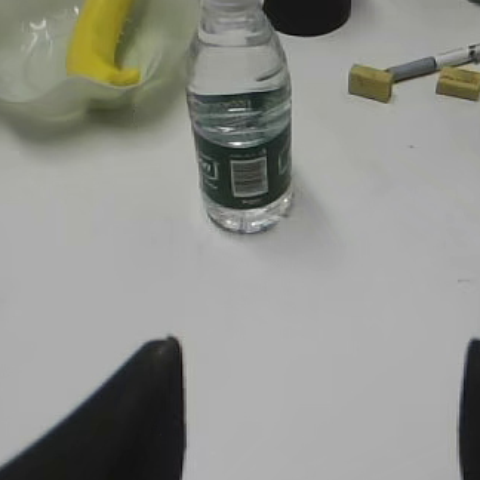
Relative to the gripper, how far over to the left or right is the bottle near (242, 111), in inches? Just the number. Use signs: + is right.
-1.5

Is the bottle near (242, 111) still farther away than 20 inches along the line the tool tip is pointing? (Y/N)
N.

